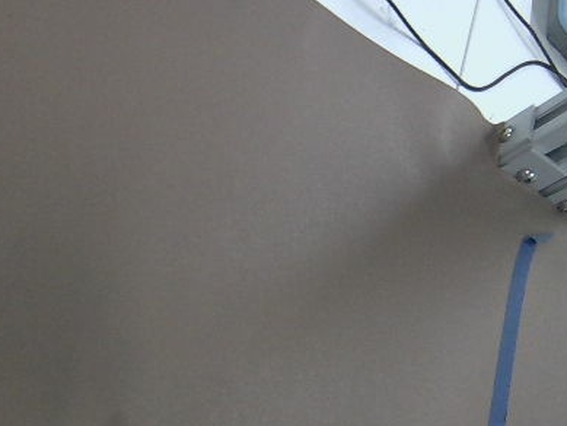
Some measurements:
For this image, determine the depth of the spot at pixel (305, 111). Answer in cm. It's roughly 33.9cm from the lens.
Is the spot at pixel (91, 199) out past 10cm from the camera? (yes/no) yes
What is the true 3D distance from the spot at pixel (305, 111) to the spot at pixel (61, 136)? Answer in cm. I get 12.5cm.
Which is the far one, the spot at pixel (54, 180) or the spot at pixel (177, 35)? The spot at pixel (177, 35) is deeper.
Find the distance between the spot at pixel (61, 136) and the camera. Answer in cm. That's 26.5cm.
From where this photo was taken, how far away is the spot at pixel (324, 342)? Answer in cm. 29.1cm, roughly.
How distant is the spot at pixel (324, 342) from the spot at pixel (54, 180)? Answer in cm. It's about 13.1cm.
